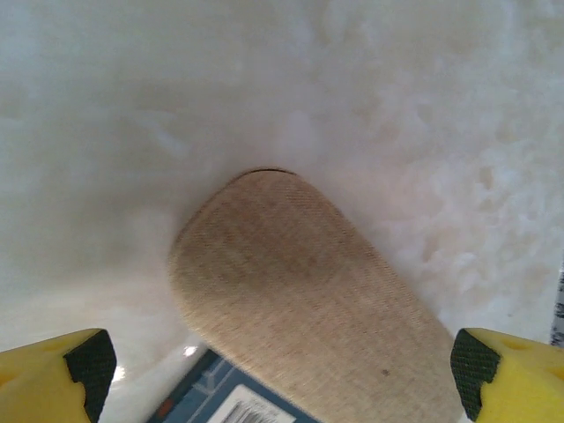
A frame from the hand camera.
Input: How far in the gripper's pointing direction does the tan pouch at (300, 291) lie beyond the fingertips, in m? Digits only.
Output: 0.043
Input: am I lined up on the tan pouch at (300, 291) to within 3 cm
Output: Yep
